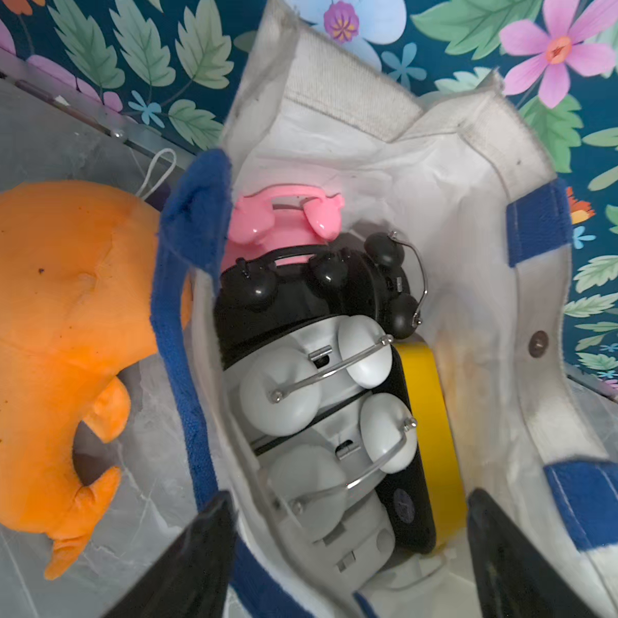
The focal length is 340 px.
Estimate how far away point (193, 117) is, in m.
0.334
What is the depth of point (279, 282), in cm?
21.8
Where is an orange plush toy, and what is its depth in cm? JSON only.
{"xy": [60, 243], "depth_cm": 19.7}
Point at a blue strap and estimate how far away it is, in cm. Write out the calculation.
Pixel: (537, 215)
Edge pixels: (525, 196), (549, 250)
Span in pixels = sqrt((549 - 525)^2 + (250 - 196)^2) = 59 px
Real span: about 3.3 cm
Distance = focal length * real span / span in pixels = 340 * 3.3 / 59 = 19.0 cm
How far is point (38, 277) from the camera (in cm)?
19.0
